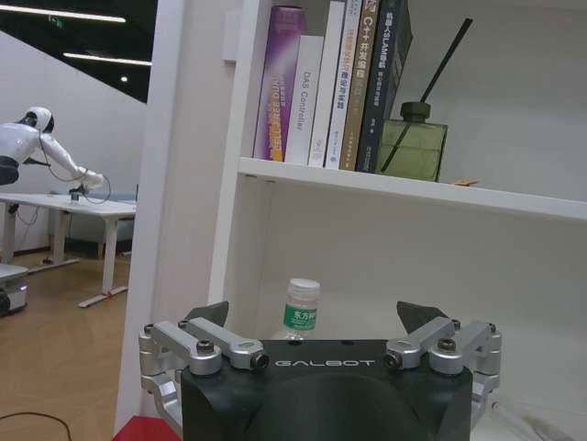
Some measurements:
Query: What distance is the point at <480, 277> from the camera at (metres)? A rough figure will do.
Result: 0.62 metres
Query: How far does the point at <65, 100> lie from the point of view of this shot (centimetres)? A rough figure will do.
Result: 390 centimetres
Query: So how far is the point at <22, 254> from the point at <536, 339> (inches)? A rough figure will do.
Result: 177 inches
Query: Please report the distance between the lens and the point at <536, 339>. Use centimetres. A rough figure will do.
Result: 62 centimetres
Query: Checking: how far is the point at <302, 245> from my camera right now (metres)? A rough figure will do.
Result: 0.66 metres
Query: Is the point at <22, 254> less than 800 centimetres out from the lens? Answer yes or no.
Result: Yes
